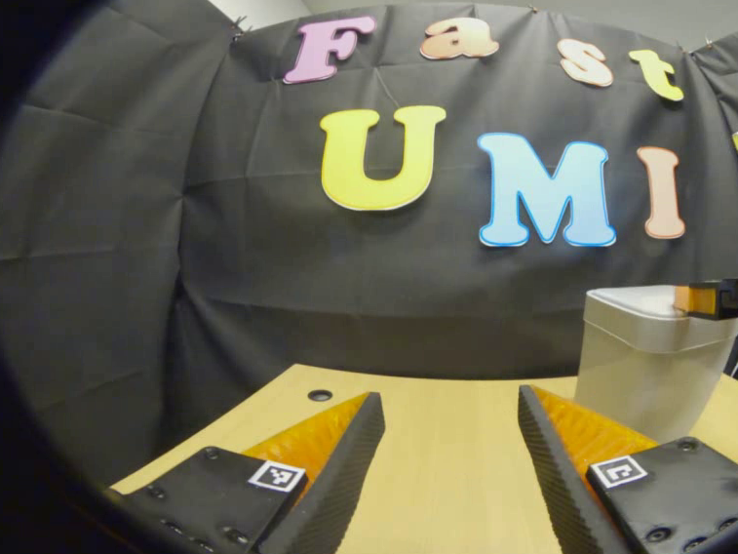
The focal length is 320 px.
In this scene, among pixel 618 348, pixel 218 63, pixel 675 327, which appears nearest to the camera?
pixel 675 327

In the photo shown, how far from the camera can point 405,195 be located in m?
0.770

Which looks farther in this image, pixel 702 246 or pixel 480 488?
pixel 702 246

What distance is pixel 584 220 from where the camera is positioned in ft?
2.158

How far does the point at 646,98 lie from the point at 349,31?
109.7cm

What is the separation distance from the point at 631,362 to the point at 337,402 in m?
0.590

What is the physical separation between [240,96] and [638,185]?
134.4 cm

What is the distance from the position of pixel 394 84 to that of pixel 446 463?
3.427ft

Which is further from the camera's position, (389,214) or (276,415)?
(389,214)

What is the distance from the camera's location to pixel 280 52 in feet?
2.680

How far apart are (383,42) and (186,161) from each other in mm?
804

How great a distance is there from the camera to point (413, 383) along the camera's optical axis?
2.423ft

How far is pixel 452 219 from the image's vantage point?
0.746 m

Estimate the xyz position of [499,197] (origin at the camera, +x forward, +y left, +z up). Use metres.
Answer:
(0.705, -0.321, 0.227)

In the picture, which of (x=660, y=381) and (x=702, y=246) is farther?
(x=702, y=246)

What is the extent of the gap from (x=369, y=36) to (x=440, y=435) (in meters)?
1.274

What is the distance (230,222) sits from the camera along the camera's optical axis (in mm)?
879

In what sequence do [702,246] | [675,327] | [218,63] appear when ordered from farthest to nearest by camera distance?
[218,63], [702,246], [675,327]

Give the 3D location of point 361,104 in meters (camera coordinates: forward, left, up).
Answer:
(0.777, 0.050, 0.557)

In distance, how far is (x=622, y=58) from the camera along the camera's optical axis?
0.566 m

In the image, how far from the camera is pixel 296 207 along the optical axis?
2.726 ft

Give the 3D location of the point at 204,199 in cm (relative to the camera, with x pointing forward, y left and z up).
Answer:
(89.4, 55.5, 26.8)

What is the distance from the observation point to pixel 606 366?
1.135 ft
